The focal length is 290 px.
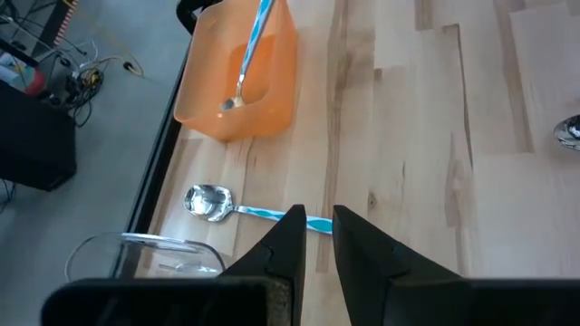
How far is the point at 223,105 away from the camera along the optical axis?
1.231 feet

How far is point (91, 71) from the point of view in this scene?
244.4cm

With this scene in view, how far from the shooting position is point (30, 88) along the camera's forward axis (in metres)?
2.36

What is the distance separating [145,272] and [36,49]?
12.240ft

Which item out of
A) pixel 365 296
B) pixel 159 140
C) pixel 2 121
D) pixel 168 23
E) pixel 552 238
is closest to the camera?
pixel 365 296

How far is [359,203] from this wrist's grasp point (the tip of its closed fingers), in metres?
0.17

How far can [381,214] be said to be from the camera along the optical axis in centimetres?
26.3

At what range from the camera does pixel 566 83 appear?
0.24 meters

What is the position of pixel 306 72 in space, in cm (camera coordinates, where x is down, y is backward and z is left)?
(-11.6, -36.8, -1.8)

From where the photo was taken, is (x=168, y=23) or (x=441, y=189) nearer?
(x=441, y=189)

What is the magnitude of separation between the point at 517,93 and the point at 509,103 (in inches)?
0.47

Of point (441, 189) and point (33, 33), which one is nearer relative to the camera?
point (441, 189)

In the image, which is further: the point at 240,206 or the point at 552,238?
the point at 240,206

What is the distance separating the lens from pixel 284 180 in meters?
0.32

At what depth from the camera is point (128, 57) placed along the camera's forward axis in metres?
2.38

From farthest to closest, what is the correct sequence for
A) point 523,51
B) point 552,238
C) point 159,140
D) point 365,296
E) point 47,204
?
point 47,204 → point 159,140 → point 523,51 → point 552,238 → point 365,296

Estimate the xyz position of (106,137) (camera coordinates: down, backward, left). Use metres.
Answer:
(-0.200, -2.050, 1.309)

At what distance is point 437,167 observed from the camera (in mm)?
260

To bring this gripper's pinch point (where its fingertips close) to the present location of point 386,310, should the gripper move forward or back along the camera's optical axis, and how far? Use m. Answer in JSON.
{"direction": "back", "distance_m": 0.049}

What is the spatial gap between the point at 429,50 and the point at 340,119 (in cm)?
11.8

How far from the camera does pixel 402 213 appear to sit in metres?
0.26

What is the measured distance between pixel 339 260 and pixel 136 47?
2.83 metres

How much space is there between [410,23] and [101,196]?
200.6cm

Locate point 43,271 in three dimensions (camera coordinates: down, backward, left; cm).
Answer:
(63.5, -174.6, 150.0)

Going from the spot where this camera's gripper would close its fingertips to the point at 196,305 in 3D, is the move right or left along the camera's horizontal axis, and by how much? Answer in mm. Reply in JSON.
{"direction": "left", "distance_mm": 22}

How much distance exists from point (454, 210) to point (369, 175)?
0.08 metres

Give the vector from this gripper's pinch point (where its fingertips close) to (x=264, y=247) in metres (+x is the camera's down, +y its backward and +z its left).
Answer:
(0.001, 0.039, 0.017)
